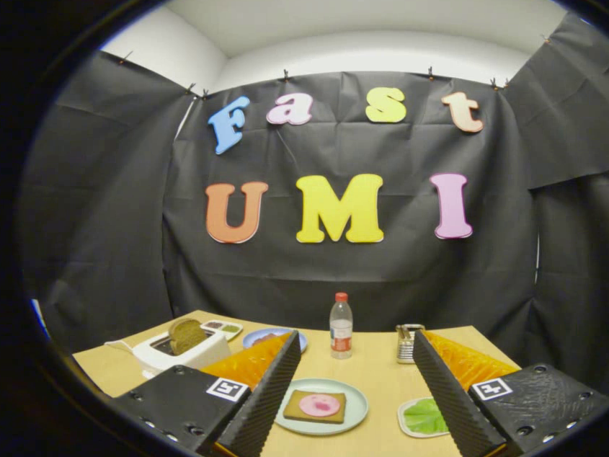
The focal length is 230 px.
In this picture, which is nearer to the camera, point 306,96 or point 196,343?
point 196,343

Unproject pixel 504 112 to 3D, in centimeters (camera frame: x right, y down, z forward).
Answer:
(96.6, -72.8, 70.5)

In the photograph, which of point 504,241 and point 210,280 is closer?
point 504,241

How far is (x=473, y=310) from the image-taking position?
73.4 centimetres

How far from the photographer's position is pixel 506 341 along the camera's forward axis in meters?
0.63

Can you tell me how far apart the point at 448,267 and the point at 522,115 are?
3.230 ft

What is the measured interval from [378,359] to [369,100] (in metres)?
1.21

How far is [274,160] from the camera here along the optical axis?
100.8 centimetres

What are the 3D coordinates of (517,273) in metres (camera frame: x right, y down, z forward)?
(0.888, 0.230, 0.657)

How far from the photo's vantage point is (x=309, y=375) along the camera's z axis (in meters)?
0.47

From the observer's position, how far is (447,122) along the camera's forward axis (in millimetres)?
831

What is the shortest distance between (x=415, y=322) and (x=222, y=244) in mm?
918

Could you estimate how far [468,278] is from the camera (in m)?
0.77

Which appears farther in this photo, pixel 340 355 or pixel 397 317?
pixel 397 317

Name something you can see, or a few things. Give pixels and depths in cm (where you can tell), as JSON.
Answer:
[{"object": "red cap", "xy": [341, 298], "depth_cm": 56.4}, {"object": "metal holder", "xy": [408, 342]}, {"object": "small white tray", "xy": [404, 421]}, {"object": "pink round slice", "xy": [319, 404]}, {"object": "small dish", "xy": [223, 327], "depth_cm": 73.8}, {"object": "blue plate", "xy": [264, 337]}]

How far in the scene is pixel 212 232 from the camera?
1.03m

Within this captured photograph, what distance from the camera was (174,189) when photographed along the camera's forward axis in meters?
1.04

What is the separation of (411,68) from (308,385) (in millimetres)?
1609
